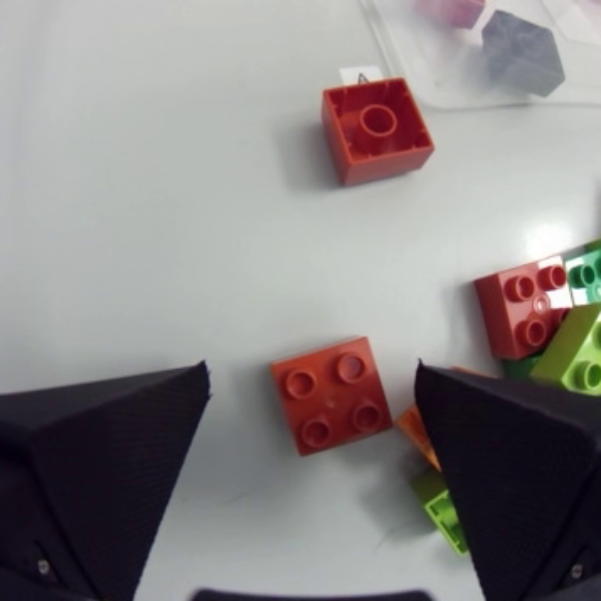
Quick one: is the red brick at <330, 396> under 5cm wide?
Yes.
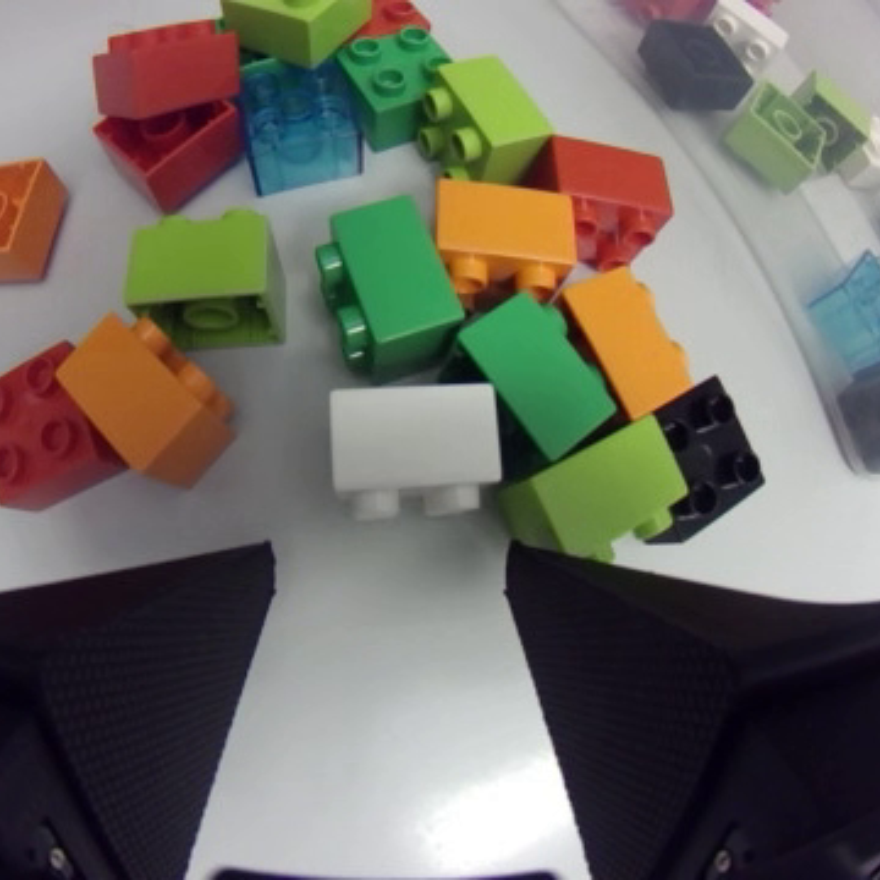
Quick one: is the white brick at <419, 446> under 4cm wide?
Yes.
